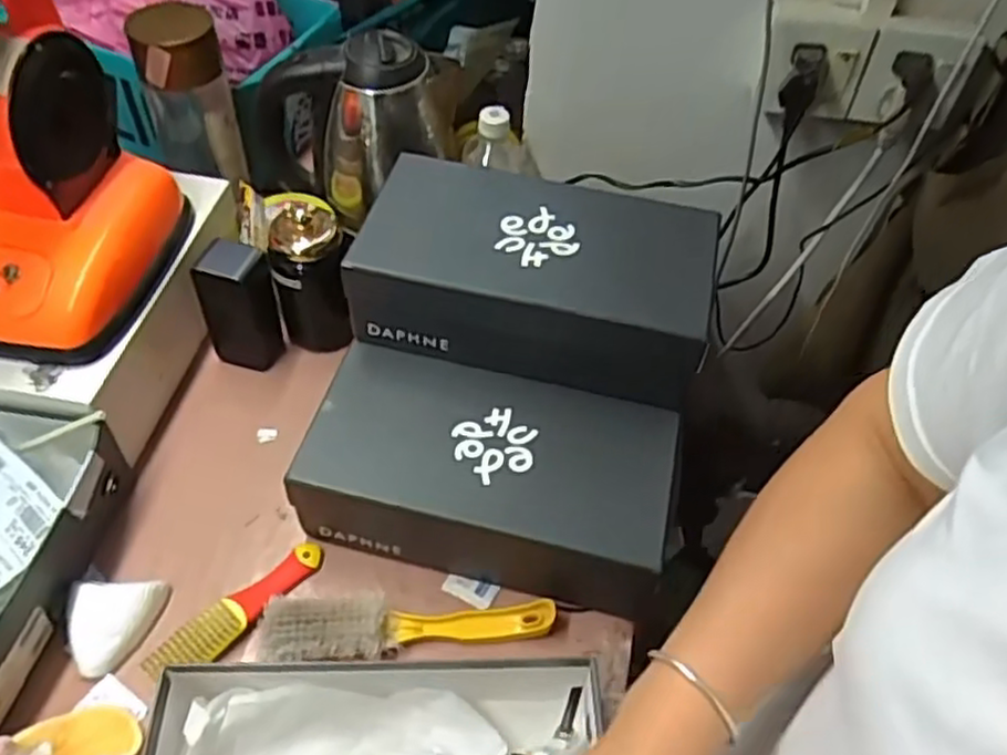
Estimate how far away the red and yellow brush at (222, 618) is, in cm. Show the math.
Opposite edges: (151, 677), (322, 548)
Actual span across the line of sight ≈ 17.2 cm
Span in pixels = √((322 - 151)² + (677 - 548)²) = 214 px
Focal length ≈ 810 px
Distance from the camera = focal length · actual span / span in pixels = 810 · 17.2 / 214 = 65.1 cm
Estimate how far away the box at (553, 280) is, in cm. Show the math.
Opposite edges: (348, 250), (708, 323)
Actual span across the line of sight ≈ 32.6 cm
Span in pixels = √((708 - 348)² + (323 - 250)²) = 367 px
Distance from the camera = focal length · actual span / span in pixels = 810 · 32.6 / 367 = 72.0 cm
